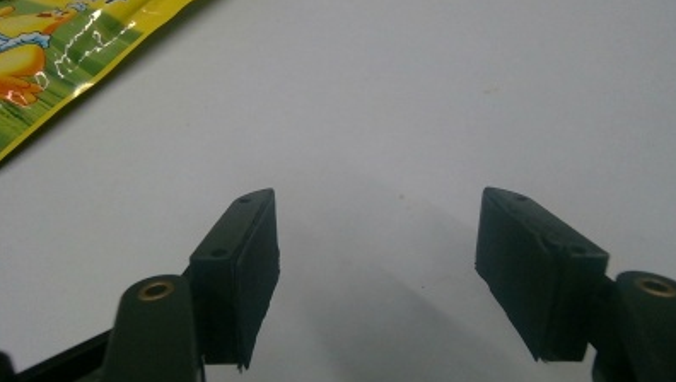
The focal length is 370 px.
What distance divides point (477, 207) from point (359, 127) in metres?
0.063

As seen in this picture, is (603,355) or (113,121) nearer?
(603,355)

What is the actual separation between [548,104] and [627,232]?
0.238ft

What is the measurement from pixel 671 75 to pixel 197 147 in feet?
0.818

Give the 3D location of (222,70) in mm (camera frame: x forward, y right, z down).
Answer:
(194, -60, -63)

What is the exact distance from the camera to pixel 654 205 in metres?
0.148

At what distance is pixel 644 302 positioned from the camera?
59 mm

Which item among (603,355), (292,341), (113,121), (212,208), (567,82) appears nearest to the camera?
(603,355)

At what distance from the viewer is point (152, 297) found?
0.062 metres

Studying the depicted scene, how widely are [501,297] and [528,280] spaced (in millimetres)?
13

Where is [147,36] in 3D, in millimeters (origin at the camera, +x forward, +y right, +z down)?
(210, -107, -87)

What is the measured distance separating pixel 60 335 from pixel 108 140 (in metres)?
0.083

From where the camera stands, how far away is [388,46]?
0.684ft

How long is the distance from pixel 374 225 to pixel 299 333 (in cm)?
4.7

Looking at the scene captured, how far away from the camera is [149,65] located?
0.640 ft

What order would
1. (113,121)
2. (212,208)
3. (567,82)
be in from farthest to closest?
(567,82) → (113,121) → (212,208)

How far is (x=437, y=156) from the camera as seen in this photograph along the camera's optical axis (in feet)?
0.531

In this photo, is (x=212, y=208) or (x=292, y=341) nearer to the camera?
(x=292, y=341)

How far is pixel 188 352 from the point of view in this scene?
0.166 feet

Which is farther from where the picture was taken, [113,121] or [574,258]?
[113,121]

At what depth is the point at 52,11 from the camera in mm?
189

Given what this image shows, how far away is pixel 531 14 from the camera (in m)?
0.232

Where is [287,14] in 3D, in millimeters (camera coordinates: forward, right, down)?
(226, -31, -108)
